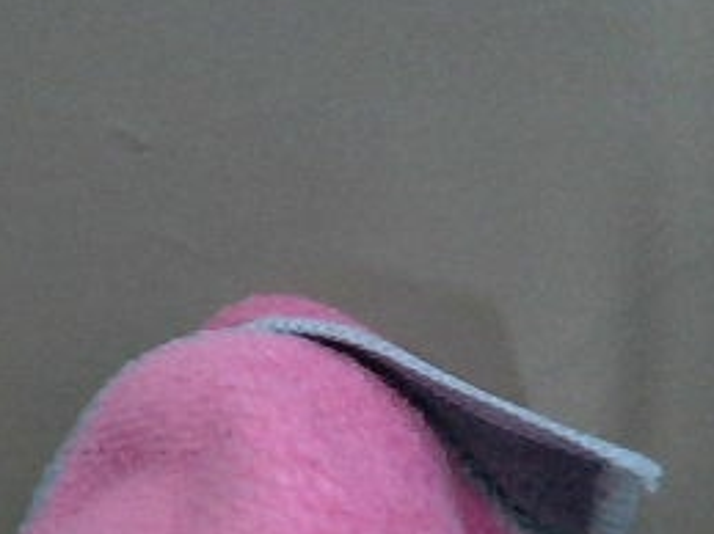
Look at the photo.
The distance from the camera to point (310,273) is 24.1cm.
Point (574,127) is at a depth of 24.4cm.
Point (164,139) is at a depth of 23.8cm.
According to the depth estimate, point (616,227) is 24.5cm from the camera.
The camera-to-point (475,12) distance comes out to 24.1cm.
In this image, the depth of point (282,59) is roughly 23.9cm.
